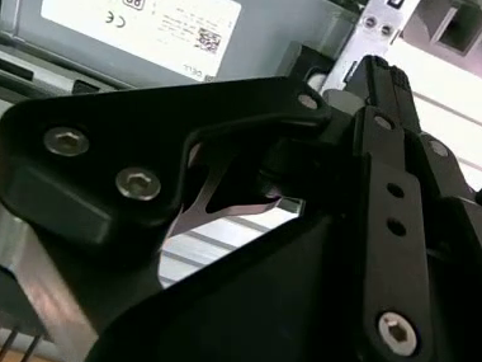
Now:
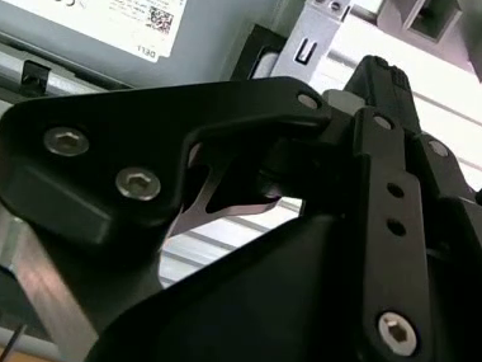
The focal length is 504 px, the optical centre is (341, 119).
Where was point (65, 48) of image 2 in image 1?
[114, 69]
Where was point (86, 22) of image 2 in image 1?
[136, 43]
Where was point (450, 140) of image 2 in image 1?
[472, 149]
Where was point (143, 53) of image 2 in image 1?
[190, 73]
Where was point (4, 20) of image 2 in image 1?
[54, 41]
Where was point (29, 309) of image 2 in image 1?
on the gripper
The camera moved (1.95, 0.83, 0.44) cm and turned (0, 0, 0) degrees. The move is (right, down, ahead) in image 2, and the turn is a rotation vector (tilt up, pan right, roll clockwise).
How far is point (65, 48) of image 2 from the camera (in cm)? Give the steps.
Match in image 1: (114, 69)
Lens distortion: small
Without the rotation = (114, 69) rotated by (0, 0, 0) degrees = (114, 69)
Parallax in x = 114 - 65 = 49 px
Pixels from centre = 114 - 341 = -227 px
Depth = (focal length × move right - pixels from centre × move ahead) / parallax = (504 × 1.95 - (-227) × 0.44) / 49 = (982.8 - (-99.88)) / 49 = 1082.68 / 49 = 22.1 cm
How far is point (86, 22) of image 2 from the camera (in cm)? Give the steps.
Match in image 1: (136, 43)
Lens distortion: small
Without the rotation = (136, 43) rotated by (0, 0, 0) degrees = (136, 43)
Parallax in x = 136 - 86 = 50 px
Pixels from centre = 136 - 341 = -205 px
Depth = (focal length × move right - pixels from centre × move ahead) / parallax = (504 × 1.95 - (-205) × 0.44) / 50 = (982.8 - (-90.2)) / 50 = 1073 / 50 = 21.5 cm
